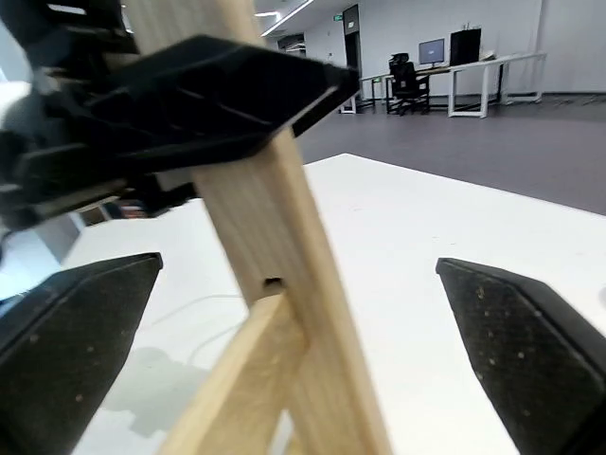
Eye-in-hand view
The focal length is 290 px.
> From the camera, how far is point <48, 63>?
Depth: 9.8 centimeters.
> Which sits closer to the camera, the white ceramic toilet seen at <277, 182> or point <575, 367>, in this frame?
There isn't a white ceramic toilet in this view.
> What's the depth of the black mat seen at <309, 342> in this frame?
The camera can't see the black mat from here.
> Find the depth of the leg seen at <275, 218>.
I'd estimate 9.2 centimeters.
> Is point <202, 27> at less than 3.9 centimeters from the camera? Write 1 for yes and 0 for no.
0
